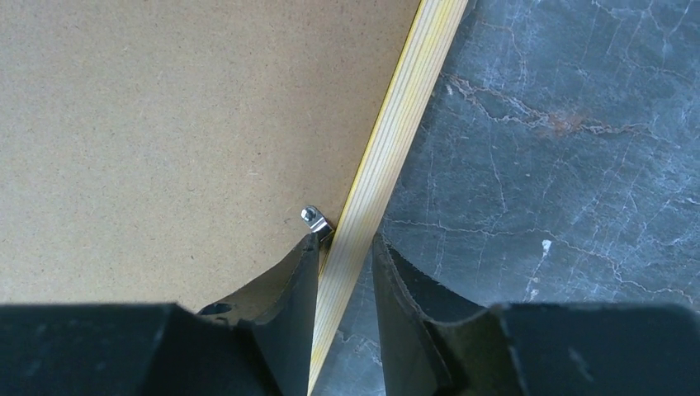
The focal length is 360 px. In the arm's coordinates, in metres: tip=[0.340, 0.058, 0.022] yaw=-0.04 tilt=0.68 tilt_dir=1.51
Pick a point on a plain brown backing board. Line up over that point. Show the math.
Plain brown backing board: at (191, 107)
Where the gripper would land: (345, 239)
Offset right in the image ~ -0.065 m
Offset up in the image ~ 0.055 m
Image right, in the arm's axes = (cos(yaw), sin(yaw)) = (cos(-0.04), sin(-0.04)) = (0.999, -0.040)
Image up, in the arm's axes = (-sin(yaw), cos(yaw)) = (0.040, 0.999)
Move = offset right * image right + offset up * image up = -0.065 * (0.999, -0.040) + 0.055 * (0.040, 0.999) = (-0.063, 0.058) m
Goal = tip + move = (0.340, 0.058) + (-0.063, 0.058) = (0.277, 0.116) m
Length of the move = sqrt((-0.063)**2 + 0.058**2) = 0.086 m
Lined up already (within 0.02 m)? 0.086 >= 0.02, so no
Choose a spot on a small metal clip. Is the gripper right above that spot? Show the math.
Small metal clip: at (312, 216)
Where the gripper would land: (345, 239)
Offset right in the image ~ -0.015 m
Offset up in the image ~ 0.007 m
Image right, in the arm's axes = (cos(yaw), sin(yaw)) = (cos(-0.04), sin(-0.04)) = (0.999, -0.040)
Image up, in the arm's axes = (-sin(yaw), cos(yaw)) = (0.040, 0.999)
Move = offset right * image right + offset up * image up = -0.015 * (0.999, -0.040) + 0.007 * (0.040, 0.999) = (-0.015, 0.008) m
Goal = tip + move = (0.340, 0.058) + (-0.015, 0.008) = (0.325, 0.066) m
Length of the move = sqrt((-0.015)**2 + 0.008**2) = 0.017 m
Lined up (within 0.02 m)? 0.017 < 0.02, so yes
